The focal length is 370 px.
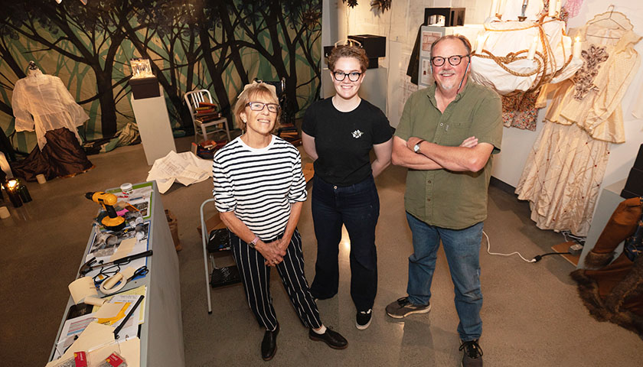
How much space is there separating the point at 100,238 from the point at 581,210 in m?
3.51

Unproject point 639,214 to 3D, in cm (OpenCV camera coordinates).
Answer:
(202, 20, 233)

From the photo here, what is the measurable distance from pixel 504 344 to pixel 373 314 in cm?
81

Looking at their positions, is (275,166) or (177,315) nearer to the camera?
(275,166)

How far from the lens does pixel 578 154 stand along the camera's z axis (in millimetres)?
2994

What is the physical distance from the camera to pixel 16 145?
545cm

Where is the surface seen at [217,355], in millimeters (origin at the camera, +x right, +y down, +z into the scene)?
(-645, 1061, 2268)

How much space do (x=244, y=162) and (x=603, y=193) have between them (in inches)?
99.6

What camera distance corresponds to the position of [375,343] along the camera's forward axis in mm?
2297

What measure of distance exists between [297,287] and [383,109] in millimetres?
3979

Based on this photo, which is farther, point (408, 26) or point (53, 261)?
point (408, 26)

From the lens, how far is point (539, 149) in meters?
3.31

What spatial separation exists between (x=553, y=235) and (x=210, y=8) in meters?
5.67

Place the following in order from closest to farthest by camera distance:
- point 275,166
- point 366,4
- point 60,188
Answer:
point 275,166 → point 60,188 → point 366,4

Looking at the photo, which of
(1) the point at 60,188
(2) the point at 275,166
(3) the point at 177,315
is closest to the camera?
(2) the point at 275,166

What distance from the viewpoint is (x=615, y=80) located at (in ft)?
8.61

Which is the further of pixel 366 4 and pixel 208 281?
pixel 366 4

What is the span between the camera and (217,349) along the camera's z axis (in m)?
2.30

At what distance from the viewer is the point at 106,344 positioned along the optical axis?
53.4 inches

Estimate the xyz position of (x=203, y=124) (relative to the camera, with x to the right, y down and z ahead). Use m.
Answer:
(-1.77, -0.89, 5.49)

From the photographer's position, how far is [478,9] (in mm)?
3678

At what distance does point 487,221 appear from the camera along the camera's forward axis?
3.51 meters

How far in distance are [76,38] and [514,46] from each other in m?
5.89
